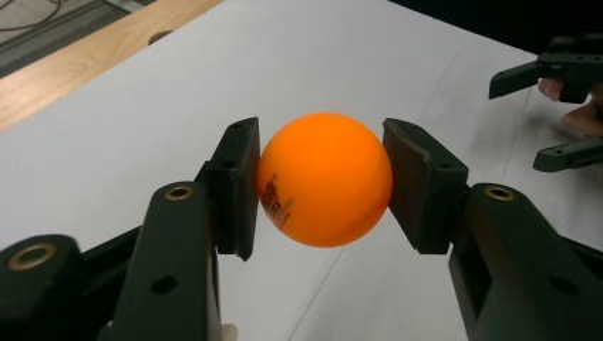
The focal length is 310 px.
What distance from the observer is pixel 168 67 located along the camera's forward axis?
1.087ft

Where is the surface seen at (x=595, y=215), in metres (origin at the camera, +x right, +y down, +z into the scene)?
(0.260, 0.039, 0.271)

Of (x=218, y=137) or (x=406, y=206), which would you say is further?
(x=218, y=137)

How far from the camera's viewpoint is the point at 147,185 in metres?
0.248

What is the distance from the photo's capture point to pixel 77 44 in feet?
1.236

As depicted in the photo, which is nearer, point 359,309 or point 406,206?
point 406,206

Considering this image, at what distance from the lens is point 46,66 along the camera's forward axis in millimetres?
351

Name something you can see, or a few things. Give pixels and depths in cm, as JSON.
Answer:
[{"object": "orange ball", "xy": [326, 179], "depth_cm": 8.0}]

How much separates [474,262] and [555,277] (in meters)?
0.022

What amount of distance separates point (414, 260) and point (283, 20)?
13.10 inches

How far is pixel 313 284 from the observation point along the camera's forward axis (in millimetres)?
217

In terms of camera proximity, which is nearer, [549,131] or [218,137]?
[218,137]

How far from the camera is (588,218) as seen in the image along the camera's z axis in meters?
0.269

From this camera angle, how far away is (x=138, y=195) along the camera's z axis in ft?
0.797

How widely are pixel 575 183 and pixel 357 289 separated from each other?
0.241 meters

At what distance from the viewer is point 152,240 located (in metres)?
0.061

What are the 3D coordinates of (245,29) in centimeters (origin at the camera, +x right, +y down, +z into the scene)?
(-7.0, -17.7, 38.3)

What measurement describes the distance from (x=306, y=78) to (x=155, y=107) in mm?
158
